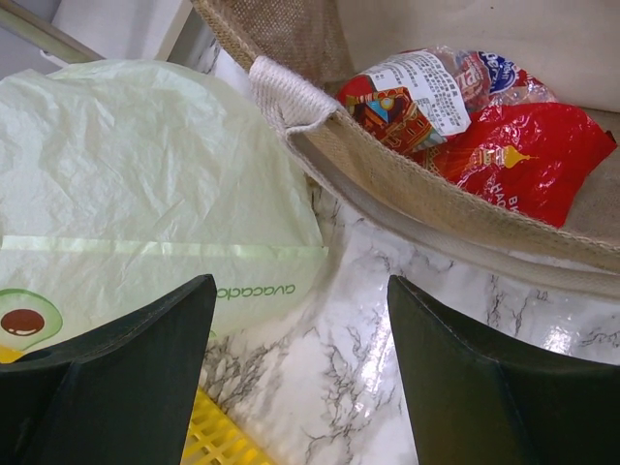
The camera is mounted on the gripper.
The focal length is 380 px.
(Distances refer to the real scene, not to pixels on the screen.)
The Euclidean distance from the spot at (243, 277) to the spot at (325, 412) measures 17.5 centimeters.
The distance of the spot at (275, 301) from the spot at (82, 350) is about 25.6 centimeters.
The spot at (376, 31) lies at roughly 34.1 centimeters from the camera.
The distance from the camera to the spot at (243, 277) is 30.6 centimeters.
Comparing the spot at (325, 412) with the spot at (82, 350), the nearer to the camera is the spot at (82, 350).
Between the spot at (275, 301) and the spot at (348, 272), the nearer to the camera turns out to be the spot at (275, 301).
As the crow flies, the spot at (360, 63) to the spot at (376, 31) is 3.8 centimeters.
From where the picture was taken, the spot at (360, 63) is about 37.6 centimeters away.
